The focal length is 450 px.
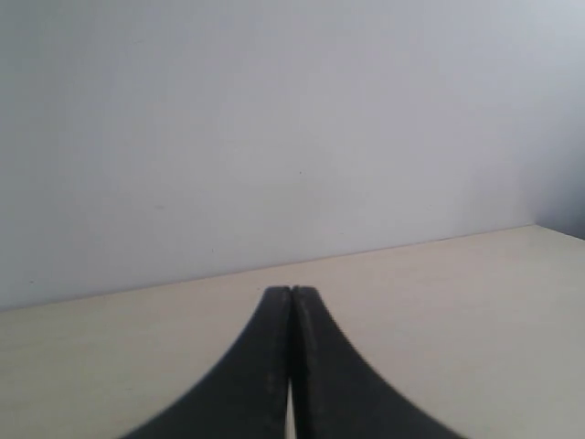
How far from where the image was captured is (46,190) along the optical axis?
59.2 cm

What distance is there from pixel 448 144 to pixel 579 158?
1.369ft

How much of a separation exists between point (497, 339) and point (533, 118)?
560 millimetres

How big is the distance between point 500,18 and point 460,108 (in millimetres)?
171

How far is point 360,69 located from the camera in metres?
0.737

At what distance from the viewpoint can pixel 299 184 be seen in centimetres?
75.4

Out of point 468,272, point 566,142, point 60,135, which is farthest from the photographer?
point 566,142

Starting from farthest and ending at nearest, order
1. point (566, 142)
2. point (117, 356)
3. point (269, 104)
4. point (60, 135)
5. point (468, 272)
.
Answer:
point (566, 142) > point (468, 272) > point (269, 104) > point (60, 135) > point (117, 356)

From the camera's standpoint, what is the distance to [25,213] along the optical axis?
590mm

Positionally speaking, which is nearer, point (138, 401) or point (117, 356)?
point (138, 401)

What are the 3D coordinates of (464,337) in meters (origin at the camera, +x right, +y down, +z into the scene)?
(0.224, 0.177, 0.584)

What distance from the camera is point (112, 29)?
0.569 metres

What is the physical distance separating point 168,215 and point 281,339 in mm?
613

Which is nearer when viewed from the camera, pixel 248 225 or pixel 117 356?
pixel 117 356

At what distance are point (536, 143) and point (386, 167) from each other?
39.0cm

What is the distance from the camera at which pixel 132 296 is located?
2.164ft

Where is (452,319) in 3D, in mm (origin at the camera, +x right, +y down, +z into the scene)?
(222, 166, 625)

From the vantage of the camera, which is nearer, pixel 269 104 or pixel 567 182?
pixel 269 104

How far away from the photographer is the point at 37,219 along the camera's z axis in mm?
599

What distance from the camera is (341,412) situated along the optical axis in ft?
0.211

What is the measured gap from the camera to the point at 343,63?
0.720 m

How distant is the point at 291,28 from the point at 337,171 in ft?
0.807

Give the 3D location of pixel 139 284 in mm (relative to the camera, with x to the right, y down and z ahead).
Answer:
(-230, 130, 687)
